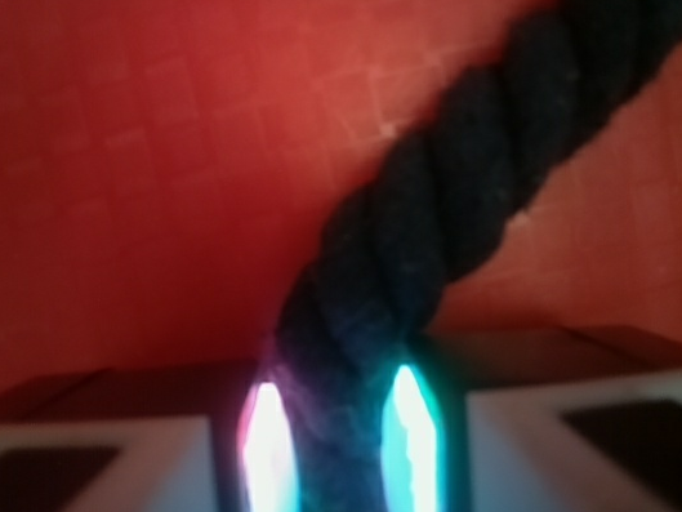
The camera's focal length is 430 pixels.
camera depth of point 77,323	7 centimetres
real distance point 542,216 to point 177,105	6 centimetres
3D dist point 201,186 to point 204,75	2 centimetres
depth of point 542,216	7 centimetres
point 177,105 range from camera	7 centimetres
